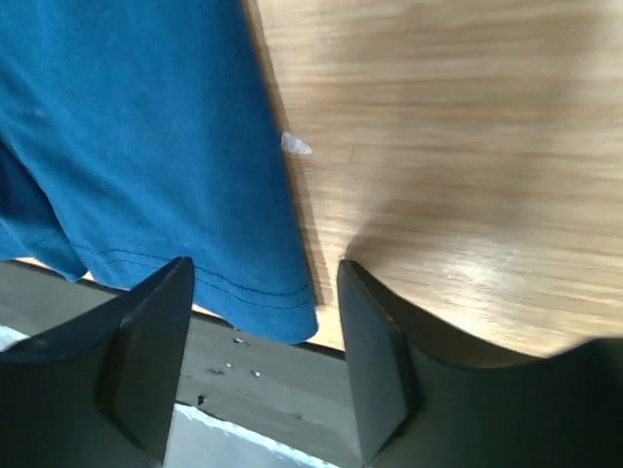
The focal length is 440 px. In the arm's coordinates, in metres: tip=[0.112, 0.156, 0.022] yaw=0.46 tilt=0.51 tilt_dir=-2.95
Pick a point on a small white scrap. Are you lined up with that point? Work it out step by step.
Small white scrap: at (290, 144)
Spot straight below the gripper: (266, 260)
Offset right in the picture ≈ 0.002 m
Offset up in the picture ≈ 0.042 m
Picture right, in the arm's axes = (cos(yaw), sin(yaw)) = (cos(0.46), sin(0.46)) = (0.896, 0.444)
Picture up, in the arm's axes = (-sin(yaw), cos(yaw)) = (-0.444, 0.896)
Move = offset right · picture right + offset up · picture up = 0.002 · (0.896, 0.444) + 0.042 · (-0.444, 0.896) = (-0.017, 0.039) m
Goal = tip + move = (0.112, 0.156) + (-0.017, 0.039) = (0.095, 0.195) m
Distance to move = √((-0.017)² + 0.039²) = 0.043 m
Lined up (within 0.02 m)? 0.043 ≥ 0.02, so no
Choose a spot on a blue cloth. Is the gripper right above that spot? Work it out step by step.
Blue cloth: at (93, 122)
Spot straight below the gripper: (266, 260)
Offset right in the picture ≈ -0.066 m
Offset up in the picture ≈ 0.036 m
Picture right, in the arm's axes = (cos(yaw), sin(yaw)) = (cos(0.46), sin(0.46)) = (0.896, 0.444)
Picture up, in the arm's axes = (-sin(yaw), cos(yaw)) = (-0.444, 0.896)
Move = offset right · picture right + offset up · picture up = -0.066 · (0.896, 0.444) + 0.036 · (-0.444, 0.896) = (-0.075, 0.003) m
Goal = tip + move = (0.112, 0.156) + (-0.075, 0.003) = (0.037, 0.159) m
Distance to move = √((-0.075)² + 0.003²) = 0.075 m
Lined up (within 0.02 m)? 0.075 ≥ 0.02, so no
